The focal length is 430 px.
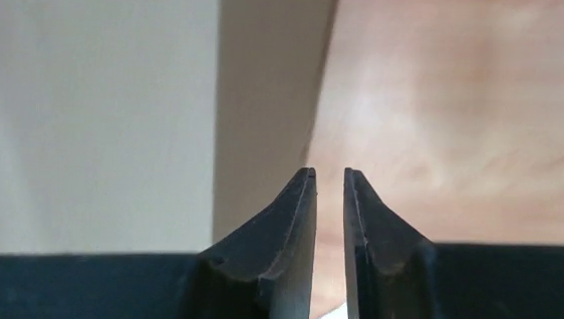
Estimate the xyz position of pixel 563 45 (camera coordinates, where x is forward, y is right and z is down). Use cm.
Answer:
(15.6, 11.1, -4.5)

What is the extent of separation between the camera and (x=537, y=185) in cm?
18.1

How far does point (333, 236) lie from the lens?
0.243 m

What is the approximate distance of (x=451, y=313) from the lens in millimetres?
31

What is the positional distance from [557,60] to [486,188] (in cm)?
6.5

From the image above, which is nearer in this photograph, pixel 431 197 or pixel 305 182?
pixel 305 182

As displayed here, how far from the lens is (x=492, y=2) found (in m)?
0.162

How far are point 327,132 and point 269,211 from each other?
0.398 feet

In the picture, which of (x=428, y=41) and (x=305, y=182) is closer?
(x=305, y=182)

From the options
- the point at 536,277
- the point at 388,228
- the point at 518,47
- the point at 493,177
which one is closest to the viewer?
the point at 536,277

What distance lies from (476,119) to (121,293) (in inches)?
7.10

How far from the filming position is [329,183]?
0.231 m

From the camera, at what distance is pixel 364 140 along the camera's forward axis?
213 millimetres

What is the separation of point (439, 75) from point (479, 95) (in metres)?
0.019

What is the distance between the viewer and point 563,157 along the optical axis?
0.171 m

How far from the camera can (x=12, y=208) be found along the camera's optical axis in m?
0.262

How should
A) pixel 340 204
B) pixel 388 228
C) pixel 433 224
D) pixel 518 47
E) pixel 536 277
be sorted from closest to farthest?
pixel 536 277 → pixel 388 228 → pixel 518 47 → pixel 433 224 → pixel 340 204

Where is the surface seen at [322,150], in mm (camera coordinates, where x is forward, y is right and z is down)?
(226, 22, -5)

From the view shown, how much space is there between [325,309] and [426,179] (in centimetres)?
11.1

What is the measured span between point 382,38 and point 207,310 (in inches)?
6.79

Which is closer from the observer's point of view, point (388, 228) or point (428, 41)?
point (388, 228)

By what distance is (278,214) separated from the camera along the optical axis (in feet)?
0.340

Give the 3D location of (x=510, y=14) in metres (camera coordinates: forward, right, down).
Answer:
(0.161, 0.092, -0.058)
